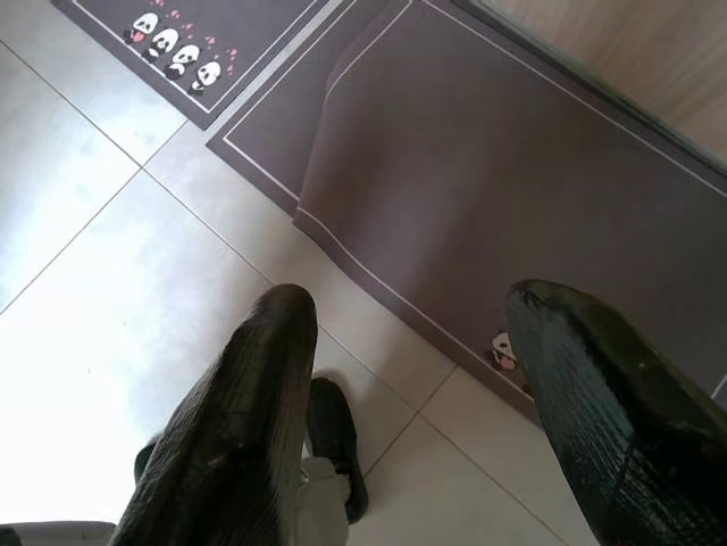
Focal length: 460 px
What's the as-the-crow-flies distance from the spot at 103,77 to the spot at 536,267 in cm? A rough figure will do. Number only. 77
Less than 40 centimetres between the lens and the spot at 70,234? no
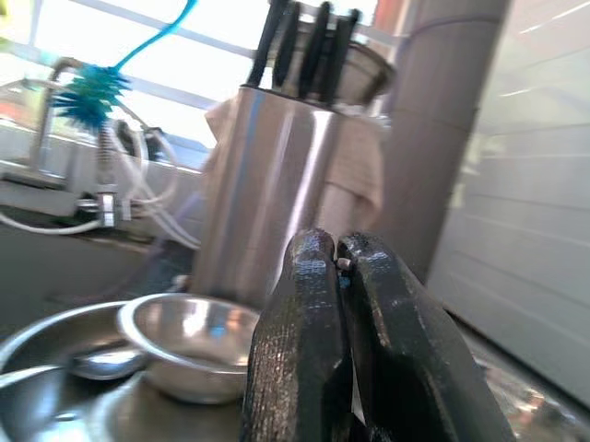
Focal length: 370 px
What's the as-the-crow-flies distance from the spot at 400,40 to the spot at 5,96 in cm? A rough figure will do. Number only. 66
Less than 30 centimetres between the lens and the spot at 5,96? no
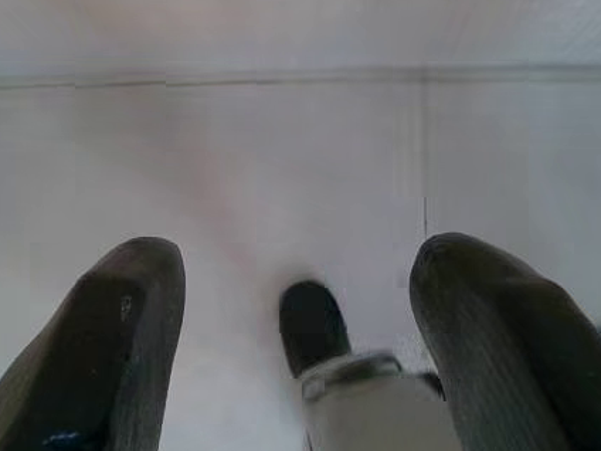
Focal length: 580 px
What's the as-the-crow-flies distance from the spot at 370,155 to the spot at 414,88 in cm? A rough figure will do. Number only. 9
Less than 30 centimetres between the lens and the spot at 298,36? no
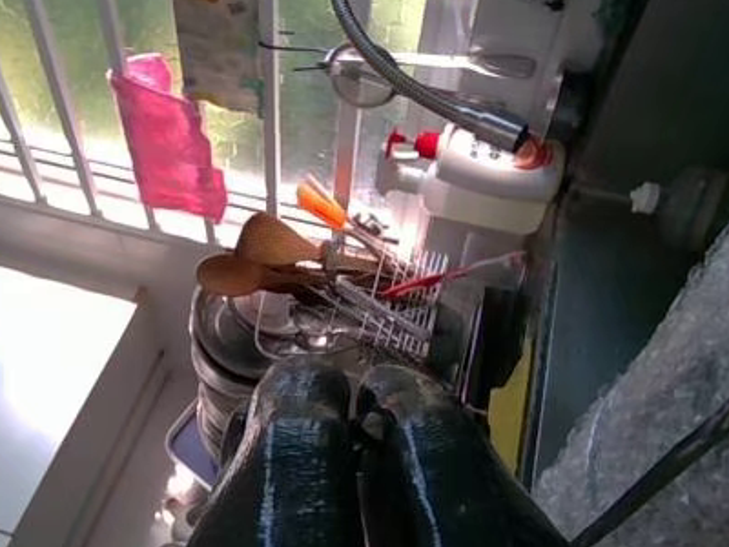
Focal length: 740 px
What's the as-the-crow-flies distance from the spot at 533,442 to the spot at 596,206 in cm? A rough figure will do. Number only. 27
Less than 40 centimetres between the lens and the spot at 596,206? no
